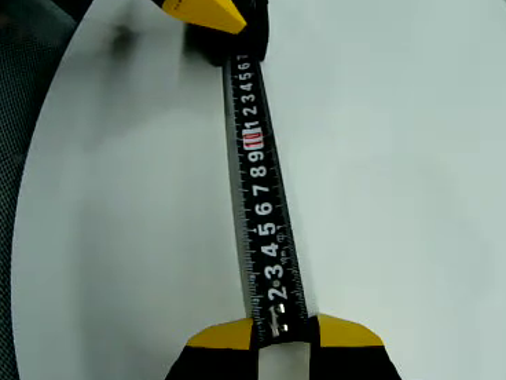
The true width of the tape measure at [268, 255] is 0.023 m.
